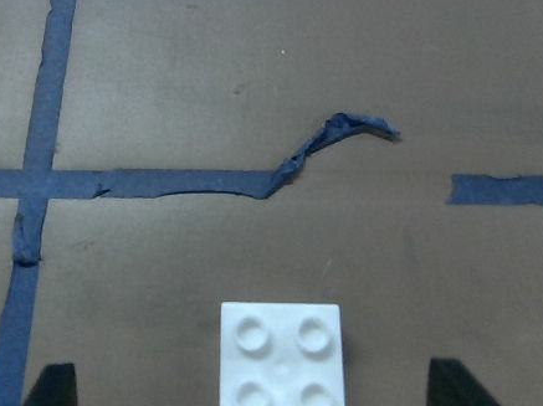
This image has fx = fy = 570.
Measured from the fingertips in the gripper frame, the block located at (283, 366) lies 1 cm to the right, 1 cm up and 1 cm back.
